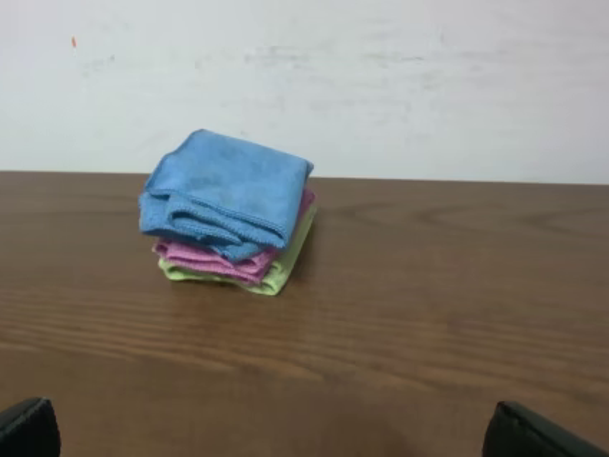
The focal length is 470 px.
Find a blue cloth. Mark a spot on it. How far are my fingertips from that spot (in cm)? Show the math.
Where the fingertips would meet: at (262, 423), depth ≈ 9.5 cm
Blue cloth: at (221, 198), depth ≈ 37.7 cm
Ahead = object depth - fingertip depth = 37.7 - 9.5 = 28.2 cm
Right of the fingertips ≈ -3.6 cm
Down from the fingertips ≈ -8.2 cm
Distance = sqrt(ahead^2 + right^2 + down^2) = sqrt(28.2^2 + (-3.6)^2 + (-8.2)^2) = 29.6 cm
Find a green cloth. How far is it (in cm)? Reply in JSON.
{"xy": [274, 280], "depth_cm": 40.2}
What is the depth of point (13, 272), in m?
0.461
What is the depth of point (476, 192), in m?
0.557
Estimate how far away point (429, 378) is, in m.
0.317
